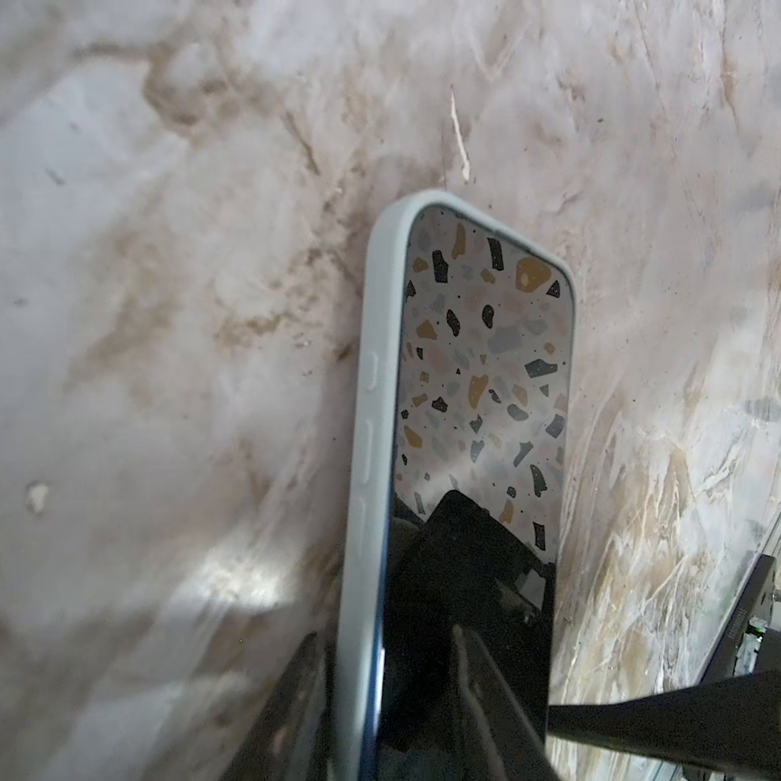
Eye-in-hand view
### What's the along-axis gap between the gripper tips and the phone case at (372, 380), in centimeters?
Roughly 2.0 cm ahead of the tips.

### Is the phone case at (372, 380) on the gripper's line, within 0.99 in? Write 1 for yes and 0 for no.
0

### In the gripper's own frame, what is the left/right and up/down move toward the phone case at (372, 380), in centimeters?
Go 0.3 cm to the left and 5.3 cm up.

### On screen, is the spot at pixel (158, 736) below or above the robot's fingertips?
The spot at pixel (158, 736) appears below the robot's fingertips in the photo.

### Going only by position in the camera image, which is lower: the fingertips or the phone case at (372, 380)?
The fingertips are lower in the camera image.

